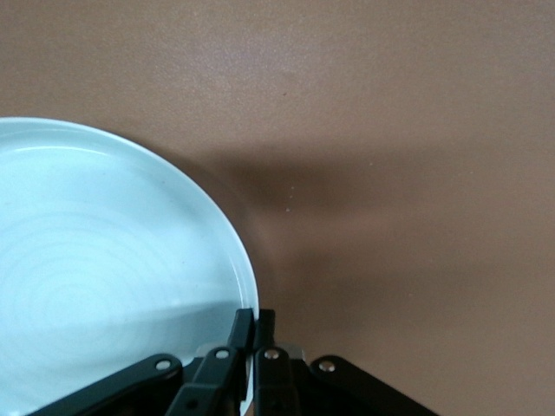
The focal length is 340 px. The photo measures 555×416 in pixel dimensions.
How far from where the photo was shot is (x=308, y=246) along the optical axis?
16.1cm

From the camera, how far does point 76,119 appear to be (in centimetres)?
14.3

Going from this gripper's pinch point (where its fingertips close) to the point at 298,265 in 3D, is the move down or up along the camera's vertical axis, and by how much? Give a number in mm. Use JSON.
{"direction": "up", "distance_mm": 32}

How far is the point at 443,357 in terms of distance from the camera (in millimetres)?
179

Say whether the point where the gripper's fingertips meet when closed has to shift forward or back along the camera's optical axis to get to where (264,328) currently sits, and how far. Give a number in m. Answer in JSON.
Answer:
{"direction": "back", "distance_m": 0.025}

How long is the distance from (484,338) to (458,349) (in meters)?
0.015

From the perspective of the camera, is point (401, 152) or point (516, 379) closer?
point (401, 152)

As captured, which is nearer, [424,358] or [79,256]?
[79,256]

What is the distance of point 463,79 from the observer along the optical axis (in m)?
0.146

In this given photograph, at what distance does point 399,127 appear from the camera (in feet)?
0.491

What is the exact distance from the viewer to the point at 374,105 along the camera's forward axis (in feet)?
0.483

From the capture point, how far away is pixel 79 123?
0.471ft

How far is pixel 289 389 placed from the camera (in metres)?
0.093

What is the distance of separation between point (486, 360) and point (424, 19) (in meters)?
0.175

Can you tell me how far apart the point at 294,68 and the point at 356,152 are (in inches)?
1.79

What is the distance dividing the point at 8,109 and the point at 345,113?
0.144 metres

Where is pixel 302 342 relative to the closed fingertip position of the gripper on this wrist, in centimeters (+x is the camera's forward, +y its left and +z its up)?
(0.9, -2.2, -0.9)

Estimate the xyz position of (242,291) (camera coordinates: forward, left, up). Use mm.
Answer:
(160, 18, -39)

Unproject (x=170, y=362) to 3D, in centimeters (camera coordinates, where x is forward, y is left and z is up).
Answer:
(11.2, 3.7, -5.2)

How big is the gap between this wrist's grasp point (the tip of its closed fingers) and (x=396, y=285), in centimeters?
7.3

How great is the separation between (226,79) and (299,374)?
119mm

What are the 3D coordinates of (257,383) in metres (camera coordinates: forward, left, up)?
(0.101, 0.007, -0.053)

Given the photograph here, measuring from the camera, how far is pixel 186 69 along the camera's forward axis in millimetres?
141

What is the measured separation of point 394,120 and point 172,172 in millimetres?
100

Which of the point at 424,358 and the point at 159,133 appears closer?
the point at 159,133
